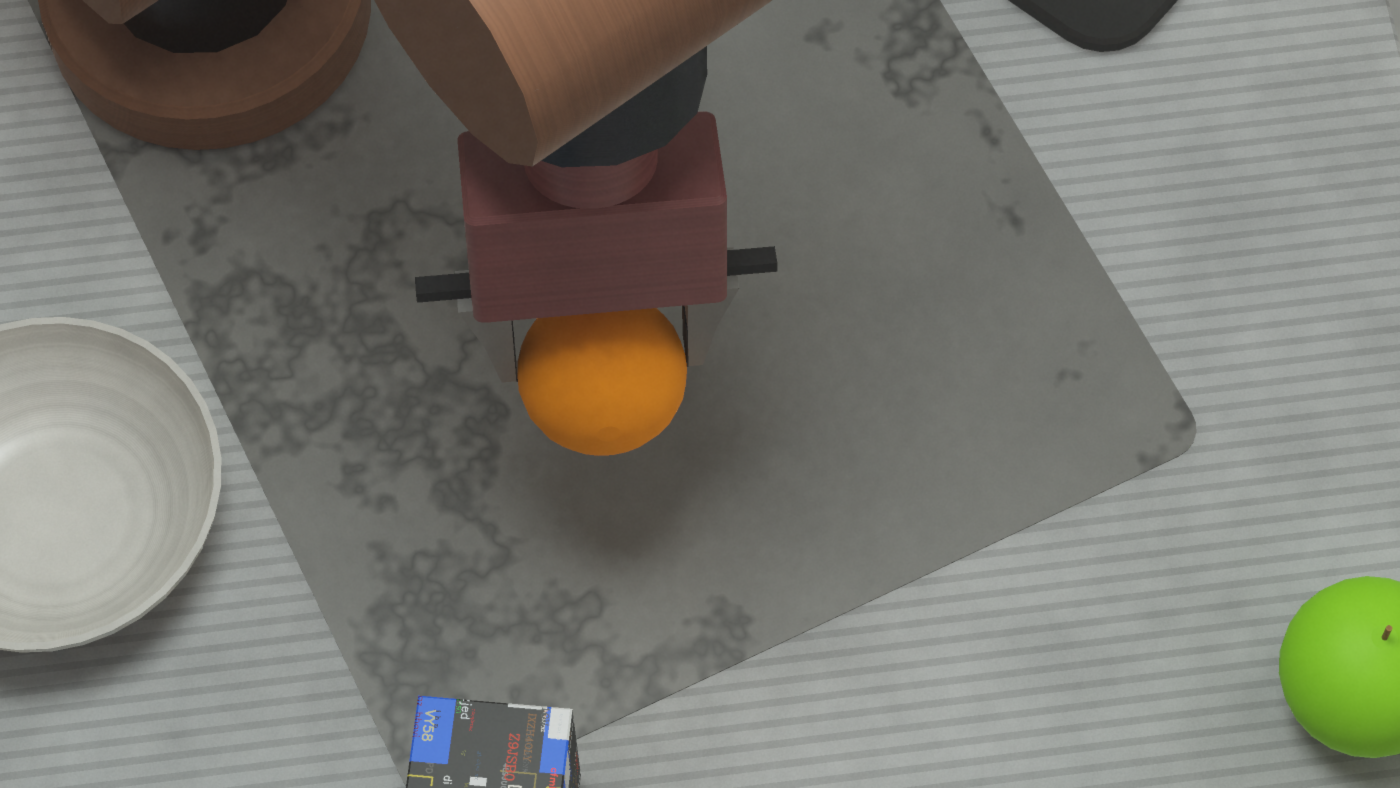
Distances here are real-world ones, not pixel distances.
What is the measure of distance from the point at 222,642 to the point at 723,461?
0.717 feet

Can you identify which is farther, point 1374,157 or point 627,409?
point 1374,157

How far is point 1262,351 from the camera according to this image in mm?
1453

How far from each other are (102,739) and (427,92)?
1.051ft

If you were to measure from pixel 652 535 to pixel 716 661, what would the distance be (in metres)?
0.06

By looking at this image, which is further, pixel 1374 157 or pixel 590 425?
pixel 1374 157

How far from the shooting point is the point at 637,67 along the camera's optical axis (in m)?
1.12

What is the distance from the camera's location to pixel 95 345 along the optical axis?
1426 mm

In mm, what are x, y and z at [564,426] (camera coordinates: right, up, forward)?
(-51, -12, 1301)

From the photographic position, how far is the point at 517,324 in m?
1.46

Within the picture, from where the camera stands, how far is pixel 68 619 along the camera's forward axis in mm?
1397

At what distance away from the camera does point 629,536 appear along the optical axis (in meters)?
1.42

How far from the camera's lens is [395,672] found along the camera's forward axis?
1.40 meters

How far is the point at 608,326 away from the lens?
1293 millimetres

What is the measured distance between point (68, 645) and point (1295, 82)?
579mm

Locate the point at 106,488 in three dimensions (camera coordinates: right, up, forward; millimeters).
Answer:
(-245, -39, 1428)

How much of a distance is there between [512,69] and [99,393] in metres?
0.41

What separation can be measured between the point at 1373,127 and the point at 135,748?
1.935 ft

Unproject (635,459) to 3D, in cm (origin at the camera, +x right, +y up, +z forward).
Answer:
(-2.7, -2.7, 143.5)

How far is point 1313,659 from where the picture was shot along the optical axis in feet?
4.39

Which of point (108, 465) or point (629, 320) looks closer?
point (629, 320)
